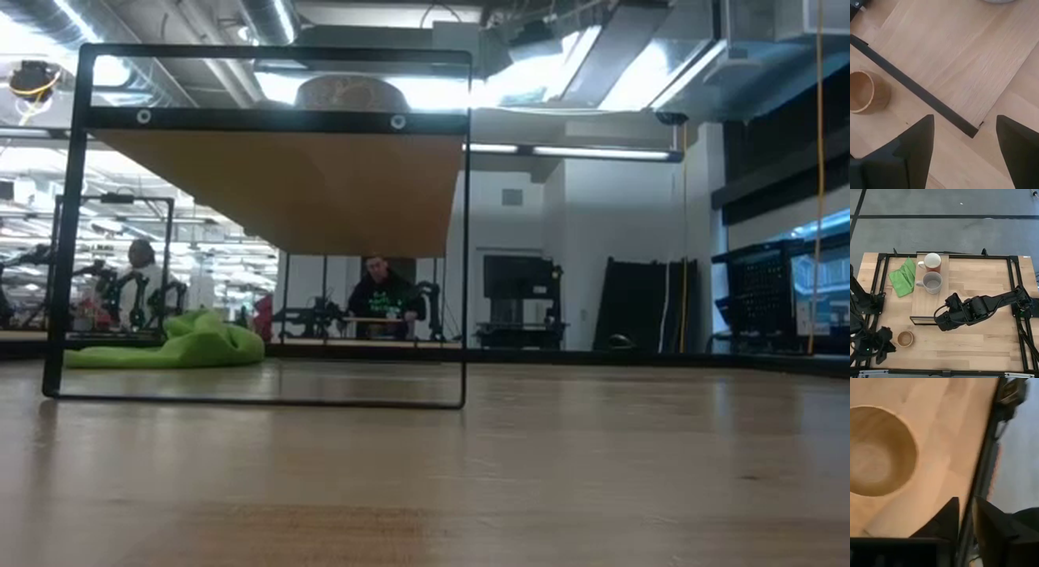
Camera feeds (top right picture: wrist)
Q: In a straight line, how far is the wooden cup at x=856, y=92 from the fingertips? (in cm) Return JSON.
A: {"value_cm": 35.7}
